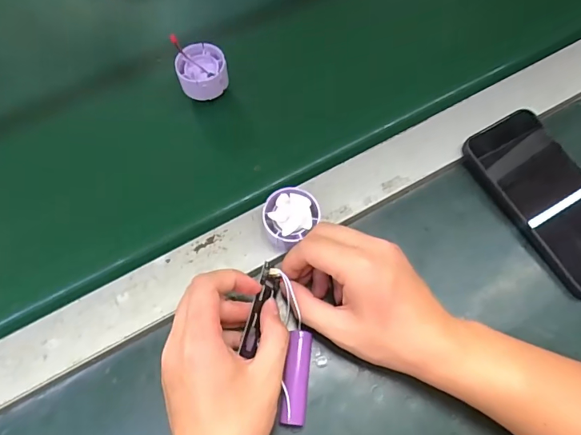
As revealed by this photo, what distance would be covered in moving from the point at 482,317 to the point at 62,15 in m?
0.527

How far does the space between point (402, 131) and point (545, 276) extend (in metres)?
0.173

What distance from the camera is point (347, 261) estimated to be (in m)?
0.304

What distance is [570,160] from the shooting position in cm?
39.6

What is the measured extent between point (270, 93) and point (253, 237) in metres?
0.226

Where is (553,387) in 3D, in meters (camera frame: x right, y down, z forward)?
(0.171, 0.111, 0.290)

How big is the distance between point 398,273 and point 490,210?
13.5 cm

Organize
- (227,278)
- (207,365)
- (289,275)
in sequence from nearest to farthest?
1. (207,365)
2. (227,278)
3. (289,275)

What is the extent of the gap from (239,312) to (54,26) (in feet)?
1.290

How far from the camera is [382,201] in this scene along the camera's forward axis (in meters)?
0.391

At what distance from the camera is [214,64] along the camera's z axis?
1.382 ft

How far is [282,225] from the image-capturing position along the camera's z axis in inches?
13.92

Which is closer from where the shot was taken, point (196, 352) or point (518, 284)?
point (196, 352)

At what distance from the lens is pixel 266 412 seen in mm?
288

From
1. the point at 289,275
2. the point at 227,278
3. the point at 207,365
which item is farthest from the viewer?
the point at 289,275

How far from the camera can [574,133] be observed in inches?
15.94

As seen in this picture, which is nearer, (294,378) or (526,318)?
(294,378)

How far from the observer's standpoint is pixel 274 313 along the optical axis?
329 millimetres

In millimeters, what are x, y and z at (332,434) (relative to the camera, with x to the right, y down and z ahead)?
(31, 160, 328)

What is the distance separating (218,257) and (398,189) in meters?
0.168

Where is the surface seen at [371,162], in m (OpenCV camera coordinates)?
(0.073, -0.050, 0.403)

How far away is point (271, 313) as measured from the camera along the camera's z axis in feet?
1.077

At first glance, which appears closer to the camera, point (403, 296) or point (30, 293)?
point (403, 296)
